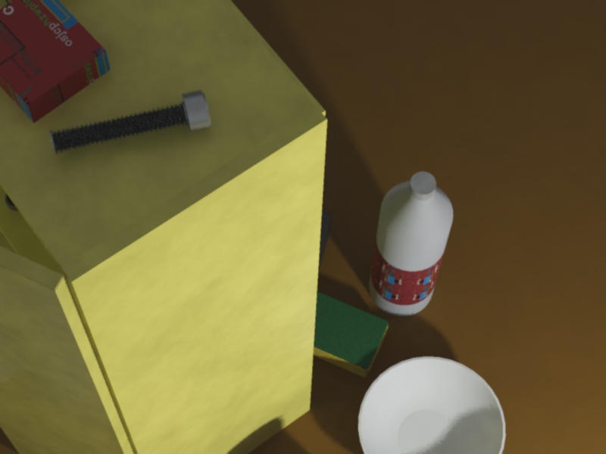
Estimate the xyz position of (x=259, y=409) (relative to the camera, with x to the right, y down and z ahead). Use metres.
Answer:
(-0.052, 0.218, 1.532)

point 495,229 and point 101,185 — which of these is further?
point 495,229

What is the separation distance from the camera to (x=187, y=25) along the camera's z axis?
40.75 inches

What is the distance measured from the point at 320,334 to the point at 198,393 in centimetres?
38.2

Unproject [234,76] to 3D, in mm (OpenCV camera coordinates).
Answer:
(-54, -119, 1015)

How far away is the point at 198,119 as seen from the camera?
38.19 inches

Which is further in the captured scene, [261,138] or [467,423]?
[467,423]

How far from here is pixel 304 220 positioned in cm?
113.8

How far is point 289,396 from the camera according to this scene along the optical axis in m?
1.574

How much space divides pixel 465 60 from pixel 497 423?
0.576 meters

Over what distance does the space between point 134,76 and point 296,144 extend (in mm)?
140

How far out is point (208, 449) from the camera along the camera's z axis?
5.016 ft

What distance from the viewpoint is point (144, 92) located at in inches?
39.67

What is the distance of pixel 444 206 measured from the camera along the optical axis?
1530mm

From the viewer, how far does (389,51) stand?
192.7 centimetres

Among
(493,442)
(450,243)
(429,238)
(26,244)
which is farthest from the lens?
(450,243)

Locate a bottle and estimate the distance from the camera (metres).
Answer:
(410,245), 1.538 metres

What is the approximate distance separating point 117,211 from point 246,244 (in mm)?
164
